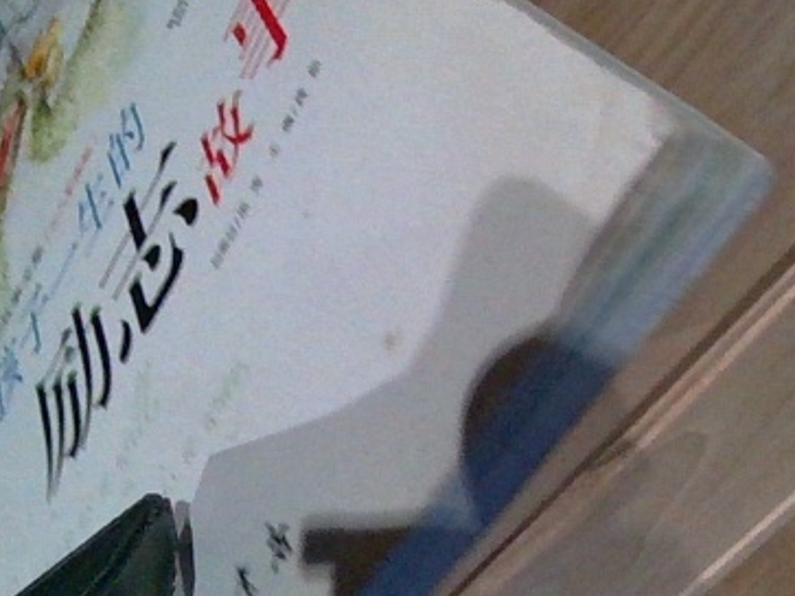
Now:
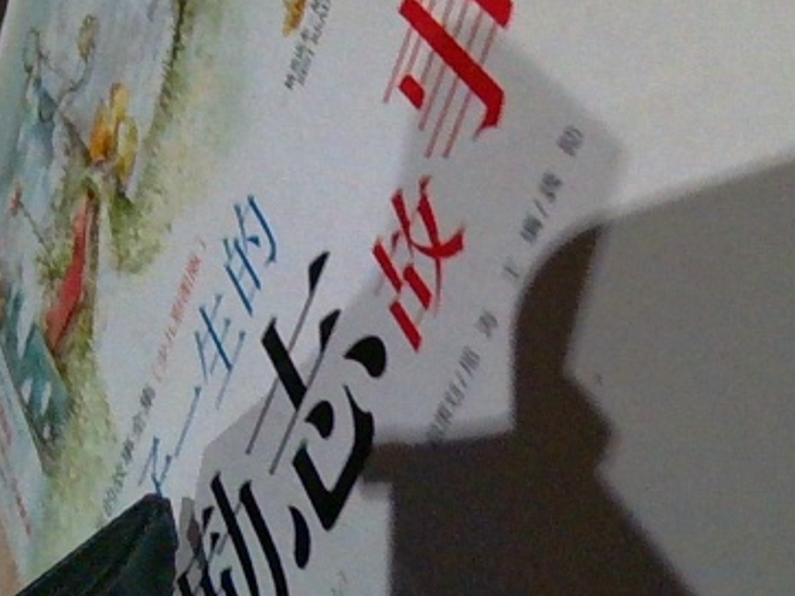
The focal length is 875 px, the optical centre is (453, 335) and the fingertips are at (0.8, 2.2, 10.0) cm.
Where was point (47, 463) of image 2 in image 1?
out of view
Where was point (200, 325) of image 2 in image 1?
[84, 197]
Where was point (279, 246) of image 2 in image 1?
[145, 138]
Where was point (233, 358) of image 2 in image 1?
[102, 219]
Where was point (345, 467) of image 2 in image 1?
[161, 288]
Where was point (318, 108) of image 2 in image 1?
[184, 43]
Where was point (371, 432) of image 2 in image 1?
[180, 263]
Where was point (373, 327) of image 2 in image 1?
[193, 192]
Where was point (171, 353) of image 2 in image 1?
[60, 220]
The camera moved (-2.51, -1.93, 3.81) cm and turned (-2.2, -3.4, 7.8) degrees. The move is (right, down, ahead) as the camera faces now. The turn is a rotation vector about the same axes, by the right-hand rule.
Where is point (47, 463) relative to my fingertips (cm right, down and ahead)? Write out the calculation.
In image 1: out of view, so can't triangulate
Estimated depth ≈ 15.2 cm
Right of the camera = (x − centre x) × depth ÷ focal length = (47 − 453) × 15.2 ÷ 875 = -7.1 cm
Down from the camera = (y − centre y) × depth ÷ focal length = (463 − 335) × 15.2 ÷ 875 = 2.2 cm
From the fingertips = (right, down, depth) − fingertips = (-7.1, 2.2, 15.2) − (0.8, 2.2, 10.0) = (-7.9, 0.0, 5.2) cm
Between the fingers? no
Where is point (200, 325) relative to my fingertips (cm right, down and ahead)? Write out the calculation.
In image 1: (84, 197)
Lens distortion: small
With the camera's turn undone = (84, 197) rotated by (2.2, 3.4, -7.8) degrees = (125, 213)
Shift in y = 213 − 325 = -112 px
Pixels from centre = 213 − 335 = -122 px
Depth = (focal length × move down − pixels from centre × move ahead) ÷ shift = (875 × (-1.93) − (-122) × 3.81) ÷ (-112) = (-1688.75 − (-464.82)) ÷ (-112) = -1223.93 ÷ (-112) = 10.9 cm
Right of the camera = (x − centre x) × depth ÷ focal length = (200 − 453) × 10.9 ÷ 875 = -3.2 cm
Down from the camera = (y − centre y) × depth ÷ focal length = (325 − 335) × 10.9 ÷ 875 = -0.1 cm
From the fingertips = (right, down, depth) − fingertips = (-3.2, -0.1, 10.9) − (0.8, 2.2, 10.0) = (-4.0, -2.3, 0.9) cm
Between the fingers? no
